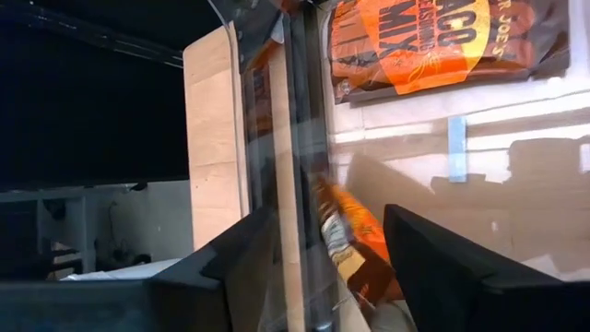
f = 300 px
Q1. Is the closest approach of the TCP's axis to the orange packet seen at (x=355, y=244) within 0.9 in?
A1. Nope

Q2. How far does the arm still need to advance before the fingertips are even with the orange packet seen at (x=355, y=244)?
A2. 5.0 cm

